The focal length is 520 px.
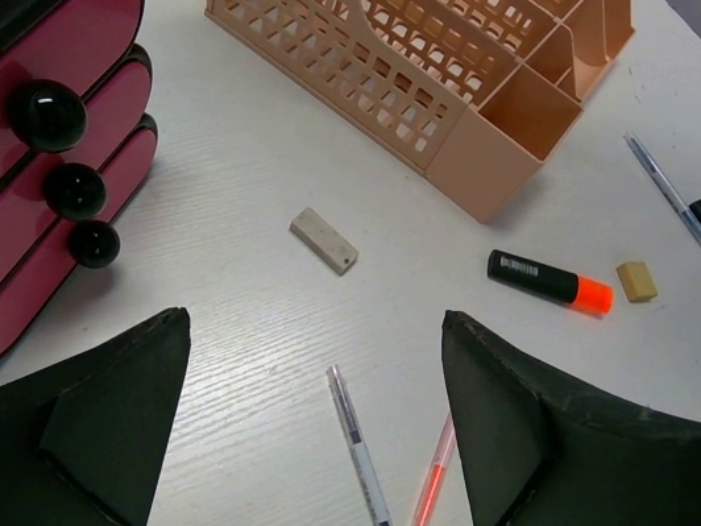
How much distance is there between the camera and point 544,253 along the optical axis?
1.488ft

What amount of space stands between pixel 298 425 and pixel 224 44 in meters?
0.34

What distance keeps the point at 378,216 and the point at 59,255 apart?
0.767ft

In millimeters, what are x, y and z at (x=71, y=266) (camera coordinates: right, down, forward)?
(-179, 3, 324)

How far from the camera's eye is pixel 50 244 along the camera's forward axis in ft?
0.94

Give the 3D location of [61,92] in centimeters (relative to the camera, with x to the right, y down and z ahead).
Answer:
(-12.2, -7.2, 21.3)

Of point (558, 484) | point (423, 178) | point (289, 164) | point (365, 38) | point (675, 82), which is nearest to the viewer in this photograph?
point (558, 484)

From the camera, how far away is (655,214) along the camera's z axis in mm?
513

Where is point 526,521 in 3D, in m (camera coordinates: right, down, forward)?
(0.029, 0.042, 0.085)

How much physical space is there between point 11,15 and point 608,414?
24.4cm

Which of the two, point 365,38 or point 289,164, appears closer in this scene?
point 365,38

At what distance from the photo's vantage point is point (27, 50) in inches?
8.15

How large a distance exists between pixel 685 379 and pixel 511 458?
42.8 centimetres

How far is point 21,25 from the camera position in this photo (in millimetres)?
202

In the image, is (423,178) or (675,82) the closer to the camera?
(423,178)

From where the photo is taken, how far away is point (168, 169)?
39.1cm

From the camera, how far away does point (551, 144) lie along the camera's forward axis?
0.41 meters

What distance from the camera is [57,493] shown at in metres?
0.08

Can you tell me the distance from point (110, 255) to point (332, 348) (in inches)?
6.26

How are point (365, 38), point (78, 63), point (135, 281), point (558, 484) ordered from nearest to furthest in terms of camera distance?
point (558, 484) → point (78, 63) → point (135, 281) → point (365, 38)

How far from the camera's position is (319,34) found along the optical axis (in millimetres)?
413

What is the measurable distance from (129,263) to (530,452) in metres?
0.33

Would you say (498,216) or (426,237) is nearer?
(426,237)
